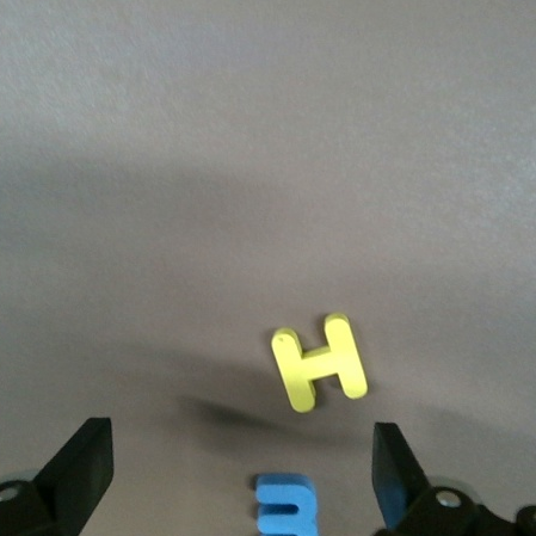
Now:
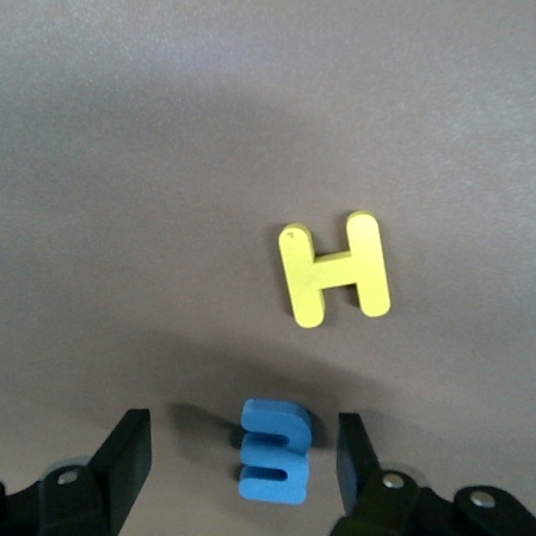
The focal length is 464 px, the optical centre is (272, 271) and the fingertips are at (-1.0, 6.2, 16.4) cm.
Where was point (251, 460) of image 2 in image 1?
[267, 528]
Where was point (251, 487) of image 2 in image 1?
out of view
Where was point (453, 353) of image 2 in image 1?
[424, 420]
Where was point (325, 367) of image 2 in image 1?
[321, 442]
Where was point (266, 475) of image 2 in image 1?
out of view
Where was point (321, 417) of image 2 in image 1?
[323, 486]
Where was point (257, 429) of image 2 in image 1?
[270, 500]
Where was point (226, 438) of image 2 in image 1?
[243, 510]
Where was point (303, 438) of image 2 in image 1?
[310, 506]
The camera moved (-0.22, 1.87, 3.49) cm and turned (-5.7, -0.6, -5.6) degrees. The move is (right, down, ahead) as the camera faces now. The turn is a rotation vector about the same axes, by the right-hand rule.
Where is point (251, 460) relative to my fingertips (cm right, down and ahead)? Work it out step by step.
Match in image 1: (267, 528)
Lens distortion: small, but the point shifts too little to triangulate reliably
Depth ≈ 15.4 cm
Right of the camera = (x − centre x) × depth / focal length = (251 − 272) × 15.4 / 464 = -0.7 cm
Down from the camera = (y − centre y) × depth / focal length = (460 − 271) × 15.4 / 464 = 6.3 cm
From the fingertips = (right, down, depth) − fingertips = (-0.7, 6.3, 15.4) − (-1.0, 6.2, 16.4) = (0.3, 0.1, -1.0) cm
If I closed now, would that point be between the fingertips? yes
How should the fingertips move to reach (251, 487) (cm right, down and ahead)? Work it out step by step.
Match in image 1: out of view, so can't triangulate
Depth ≈ 15.7 cm
Right of the camera = (x − centre x) × depth / focal length = (251 − 272) × 15.7 / 464 = -0.7 cm
Down from the camera = (y − centre y) × depth / focal length = (487 − 271) × 15.7 / 464 = 7.3 cm
From the fingertips = (right, down, depth) − fingertips = (-0.7, 7.3, 15.7) − (-1.0, 6.2, 16.4) = (0.3, 1.1, -0.7) cm
If I closed now, would that point be between the fingertips? maybe
